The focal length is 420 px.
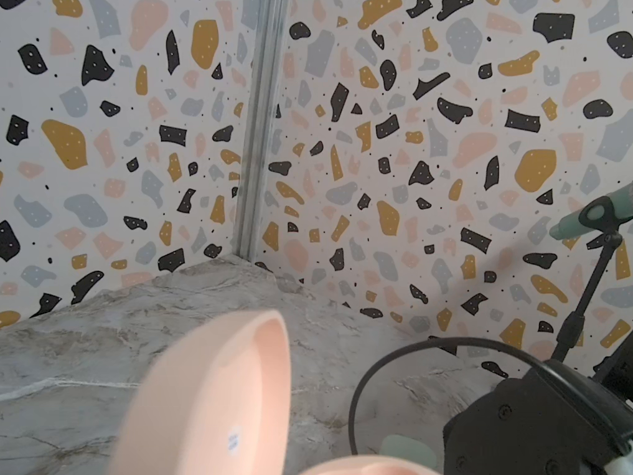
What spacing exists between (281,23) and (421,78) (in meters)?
0.261

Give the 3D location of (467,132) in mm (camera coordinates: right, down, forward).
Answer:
(247, -155, 677)

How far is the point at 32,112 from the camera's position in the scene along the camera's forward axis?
521 millimetres

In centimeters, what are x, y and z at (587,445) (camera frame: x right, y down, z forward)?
(9.1, 6.5, 12.1)

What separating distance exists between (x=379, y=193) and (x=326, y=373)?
1.120 ft

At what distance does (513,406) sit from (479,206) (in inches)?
22.68

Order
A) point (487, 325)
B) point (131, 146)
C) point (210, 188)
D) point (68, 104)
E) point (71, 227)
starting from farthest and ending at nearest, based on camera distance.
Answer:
point (210, 188) → point (487, 325) → point (131, 146) → point (71, 227) → point (68, 104)

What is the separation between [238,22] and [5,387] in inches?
22.60

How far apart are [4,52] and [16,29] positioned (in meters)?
0.025

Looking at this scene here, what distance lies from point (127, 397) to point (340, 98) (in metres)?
0.554

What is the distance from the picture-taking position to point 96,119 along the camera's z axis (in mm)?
584

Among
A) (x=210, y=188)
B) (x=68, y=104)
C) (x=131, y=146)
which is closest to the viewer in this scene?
(x=68, y=104)

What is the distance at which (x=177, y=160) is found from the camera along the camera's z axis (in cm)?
71.1

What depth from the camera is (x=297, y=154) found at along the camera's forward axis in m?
0.823

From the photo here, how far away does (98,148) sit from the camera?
595 mm

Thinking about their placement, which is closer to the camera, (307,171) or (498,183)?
(498,183)

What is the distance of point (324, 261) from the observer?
837 mm

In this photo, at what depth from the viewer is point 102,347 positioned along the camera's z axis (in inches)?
20.14

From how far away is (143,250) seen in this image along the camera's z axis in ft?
2.298

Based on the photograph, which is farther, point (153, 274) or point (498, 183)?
point (153, 274)

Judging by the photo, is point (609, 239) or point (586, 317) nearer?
point (609, 239)

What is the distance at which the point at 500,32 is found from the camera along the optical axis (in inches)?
25.17

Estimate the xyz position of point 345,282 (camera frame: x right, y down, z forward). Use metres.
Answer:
(0.061, 0.087, 0.822)
